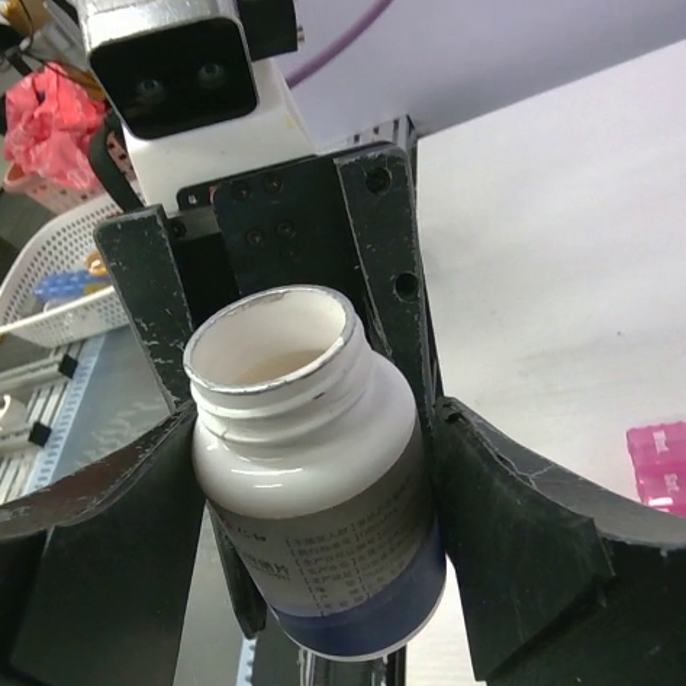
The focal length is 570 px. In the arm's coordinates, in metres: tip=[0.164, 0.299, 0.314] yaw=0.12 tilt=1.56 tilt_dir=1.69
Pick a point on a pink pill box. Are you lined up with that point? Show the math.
Pink pill box: pixel (673, 485)
Spot straight below the gripper: (323, 409)
Error right in the image ≈ 0.099 m
Error up in the image ≈ 0.068 m (measured parallel to the ground, though from here the point appears below the landing spot)
Image right, in the arm's axes = (cos(yaw), sin(yaw)) = (cos(0.12), sin(0.12)) = (0.993, 0.120)
Image up, in the arm's axes = (-sin(yaw), cos(yaw)) = (-0.120, 0.993)
Move = error right * image right + error up * image up = 0.099 * (0.993, 0.120) + 0.068 * (-0.120, 0.993) = (0.090, 0.079) m
New position = tip + move = (0.164, 0.299) + (0.090, 0.079) = (0.254, 0.378) m
Length of the move = sqrt(0.090^2 + 0.079^2) = 0.120 m
Lined up (within 0.02 m)? 0.120 >= 0.02, so no
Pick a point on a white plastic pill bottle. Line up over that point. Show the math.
White plastic pill bottle: pixel (309, 448)
Spot straight below the gripper: (323, 409)
Error right in the image ≈ 0.013 m (measured parallel to the ground, though from here the point appears left of the landing spot)
Error up in the image ≈ -0.031 m
Image right, in the arm's axes = (cos(yaw), sin(yaw)) = (cos(0.12), sin(0.12)) = (0.993, 0.120)
Image up, in the arm's axes = (-sin(yaw), cos(yaw)) = (-0.120, 0.993)
Move = error right * image right + error up * image up = 0.013 * (0.993, 0.120) + (-0.031) * (-0.120, 0.993) = (0.017, -0.029) m
New position = tip + move = (0.164, 0.299) + (0.017, -0.029) = (0.181, 0.270) m
Length of the move = sqrt(0.017^2 + (-0.029)^2) = 0.034 m
Lined up before moving (within 0.02 m)? 0.034 >= 0.02, so no
